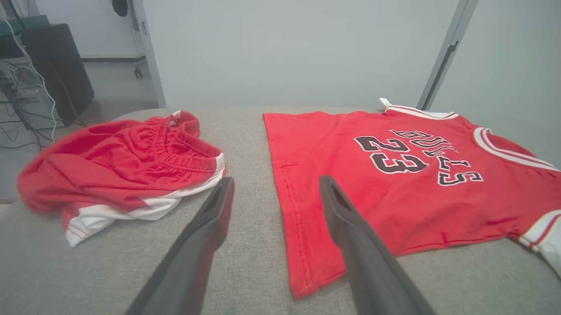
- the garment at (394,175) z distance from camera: 28 cm
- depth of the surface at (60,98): 109 cm
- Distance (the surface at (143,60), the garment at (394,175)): 271 cm
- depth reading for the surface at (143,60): 224 cm
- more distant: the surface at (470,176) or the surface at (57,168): the surface at (470,176)
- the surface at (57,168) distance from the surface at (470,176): 49 cm
